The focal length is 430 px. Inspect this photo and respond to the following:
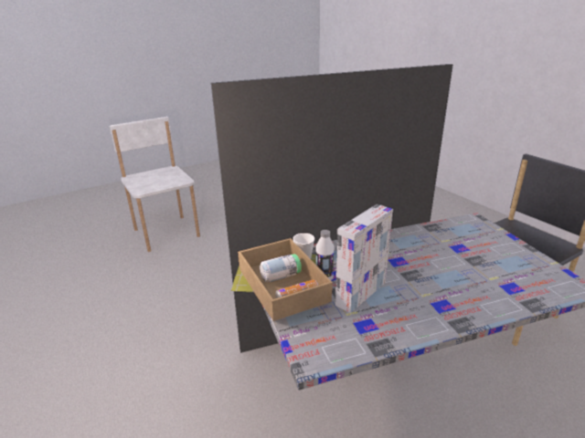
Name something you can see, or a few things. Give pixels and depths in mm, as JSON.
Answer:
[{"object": "box", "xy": [362, 256], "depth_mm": 1234}, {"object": "bottle", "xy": [325, 255], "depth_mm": 1383}, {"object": "cup", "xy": [306, 241], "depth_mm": 1569}, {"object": "jar", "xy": [280, 267], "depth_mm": 1402}]

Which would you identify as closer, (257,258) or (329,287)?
(329,287)

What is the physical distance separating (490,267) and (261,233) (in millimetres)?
945

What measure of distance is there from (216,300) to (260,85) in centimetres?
143.5

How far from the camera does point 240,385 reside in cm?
202.0

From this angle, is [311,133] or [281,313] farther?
[311,133]

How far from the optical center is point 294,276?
1.46m

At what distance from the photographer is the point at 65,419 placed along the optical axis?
1879 millimetres

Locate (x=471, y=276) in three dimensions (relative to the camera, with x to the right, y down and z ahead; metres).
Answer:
(0.606, 0.194, 1.441)

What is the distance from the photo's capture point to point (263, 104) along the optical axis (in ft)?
5.47

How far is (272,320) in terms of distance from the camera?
4.147 ft

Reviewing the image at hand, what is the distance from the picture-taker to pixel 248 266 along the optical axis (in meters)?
1.39

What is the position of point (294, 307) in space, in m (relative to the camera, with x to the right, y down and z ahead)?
(0.007, 0.268, 1.278)

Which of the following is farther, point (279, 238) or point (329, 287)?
point (279, 238)

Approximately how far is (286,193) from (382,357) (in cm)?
92.6

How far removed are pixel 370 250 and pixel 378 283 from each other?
17.2 cm

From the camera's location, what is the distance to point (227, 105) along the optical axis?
1.62 metres

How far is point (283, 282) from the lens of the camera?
4.683 feet
